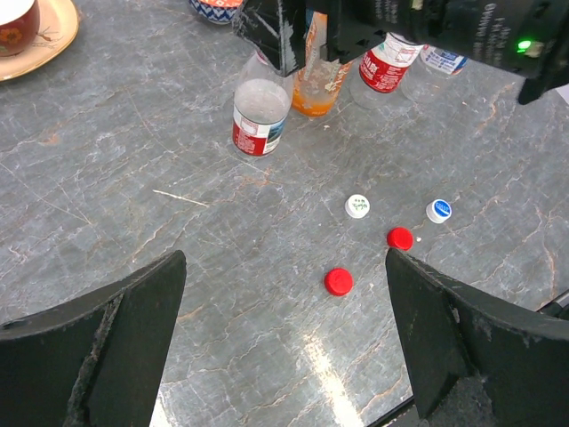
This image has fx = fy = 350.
Which of the orange bottle at (316, 84) or the blue-and-white cap at (438, 211) does not have the other one to its right, from the camera's view? Answer: the blue-and-white cap
After a left-right flip of the image, is the orange bottle at (316, 84) to the left or right of the blue-and-white cap at (438, 211)? Answer: right
